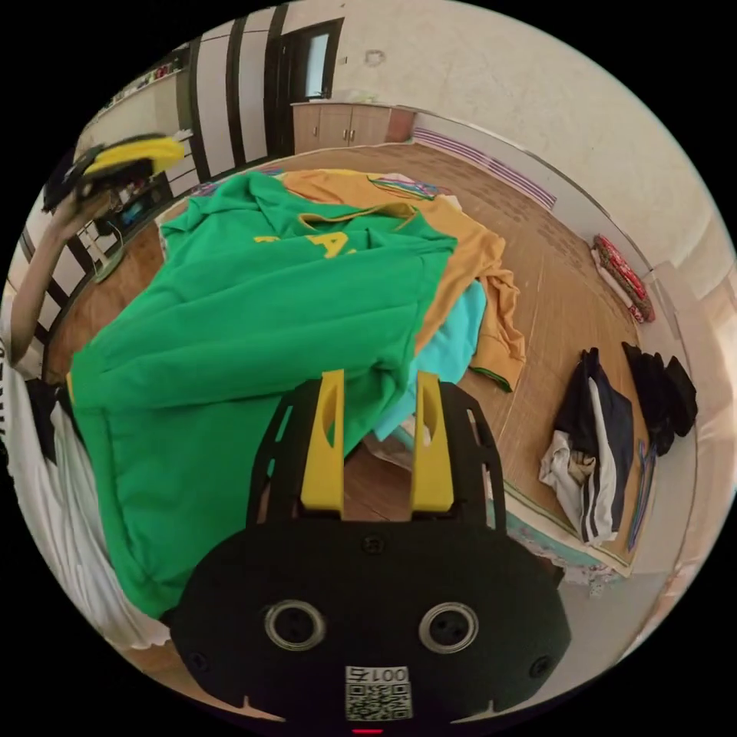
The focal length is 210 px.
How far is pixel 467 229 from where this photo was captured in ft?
1.457

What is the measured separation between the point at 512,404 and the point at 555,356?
237 millimetres

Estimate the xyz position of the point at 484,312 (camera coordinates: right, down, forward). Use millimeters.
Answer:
(213, -113, 364)

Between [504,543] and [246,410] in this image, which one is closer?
[504,543]

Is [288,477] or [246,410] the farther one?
[246,410]

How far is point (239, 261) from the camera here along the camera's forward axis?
0.286 metres

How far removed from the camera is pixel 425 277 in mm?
309

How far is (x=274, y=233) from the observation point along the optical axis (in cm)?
35.0

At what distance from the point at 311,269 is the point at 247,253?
13.1cm

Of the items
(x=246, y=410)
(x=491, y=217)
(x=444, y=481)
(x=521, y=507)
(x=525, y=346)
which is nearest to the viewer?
(x=444, y=481)

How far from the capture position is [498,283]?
406 millimetres

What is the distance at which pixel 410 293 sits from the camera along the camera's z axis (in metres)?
0.293

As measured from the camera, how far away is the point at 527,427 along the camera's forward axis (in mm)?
343

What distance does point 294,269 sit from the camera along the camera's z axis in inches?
10.75

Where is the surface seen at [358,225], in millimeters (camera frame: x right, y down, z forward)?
(-26, -297, 374)

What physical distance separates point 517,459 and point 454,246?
408mm

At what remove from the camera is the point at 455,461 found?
0.227ft

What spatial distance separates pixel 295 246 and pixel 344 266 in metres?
0.100

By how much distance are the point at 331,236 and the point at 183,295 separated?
272 millimetres

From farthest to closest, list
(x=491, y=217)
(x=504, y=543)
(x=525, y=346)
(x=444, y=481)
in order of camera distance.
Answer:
(x=491, y=217) > (x=525, y=346) > (x=444, y=481) > (x=504, y=543)

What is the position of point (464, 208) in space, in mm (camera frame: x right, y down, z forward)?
(372, -656, 663)

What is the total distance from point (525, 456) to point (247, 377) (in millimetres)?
465

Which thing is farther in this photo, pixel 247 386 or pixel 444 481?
pixel 247 386
